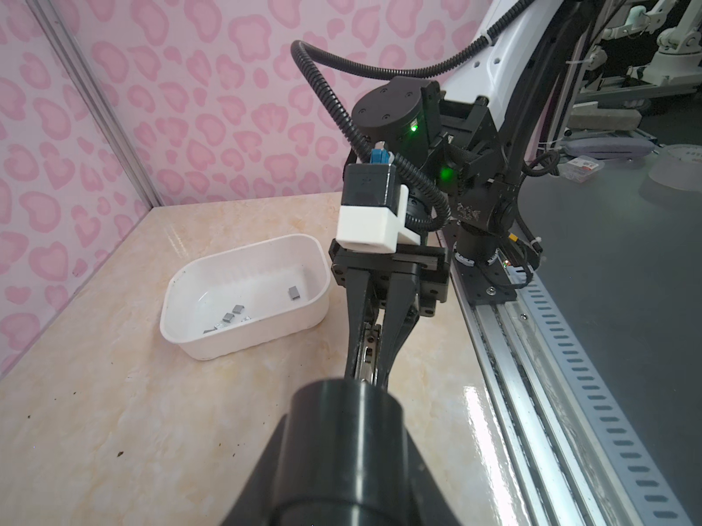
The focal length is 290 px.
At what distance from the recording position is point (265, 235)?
0.631m

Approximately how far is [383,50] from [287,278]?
1.584ft

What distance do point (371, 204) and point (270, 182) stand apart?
0.685 meters

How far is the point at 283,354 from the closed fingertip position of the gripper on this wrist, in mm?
350

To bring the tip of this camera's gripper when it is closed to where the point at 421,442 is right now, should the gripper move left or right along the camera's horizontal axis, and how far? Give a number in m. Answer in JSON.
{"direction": "right", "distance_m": 0.083}

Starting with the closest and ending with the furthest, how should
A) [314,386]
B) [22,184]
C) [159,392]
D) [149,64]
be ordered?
[314,386] < [159,392] < [22,184] < [149,64]

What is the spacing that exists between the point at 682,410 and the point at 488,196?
0.982ft

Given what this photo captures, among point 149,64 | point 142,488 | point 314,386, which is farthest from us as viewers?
point 149,64

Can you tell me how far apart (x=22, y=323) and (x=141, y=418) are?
1.099 feet

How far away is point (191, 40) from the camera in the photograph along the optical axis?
592 mm

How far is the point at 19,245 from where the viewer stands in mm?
488

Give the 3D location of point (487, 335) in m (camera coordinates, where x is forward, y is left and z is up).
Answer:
(0.419, -0.189, -0.096)

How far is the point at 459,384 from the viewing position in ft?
1.229

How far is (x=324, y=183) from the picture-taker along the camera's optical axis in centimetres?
79.7

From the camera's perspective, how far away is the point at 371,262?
0.238 metres

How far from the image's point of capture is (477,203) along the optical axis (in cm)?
41.2

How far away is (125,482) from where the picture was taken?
32.0 cm

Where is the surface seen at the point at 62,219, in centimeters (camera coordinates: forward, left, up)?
(56.4, 57.9, 8.2)

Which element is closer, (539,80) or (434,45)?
(539,80)

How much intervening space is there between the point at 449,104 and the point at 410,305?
20.9 cm

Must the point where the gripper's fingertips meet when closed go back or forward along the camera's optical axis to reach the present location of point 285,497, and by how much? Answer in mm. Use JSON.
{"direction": "back", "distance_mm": 39}

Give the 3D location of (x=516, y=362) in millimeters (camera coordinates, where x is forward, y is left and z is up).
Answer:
(398, -217, -123)

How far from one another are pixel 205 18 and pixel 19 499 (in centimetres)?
75.4

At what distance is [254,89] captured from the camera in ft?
2.142

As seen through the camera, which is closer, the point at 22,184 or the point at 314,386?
the point at 314,386

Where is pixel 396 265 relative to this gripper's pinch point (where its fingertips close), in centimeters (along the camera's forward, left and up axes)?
(13.8, -4.0, 4.8)

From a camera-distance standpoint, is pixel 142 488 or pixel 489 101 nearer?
pixel 489 101
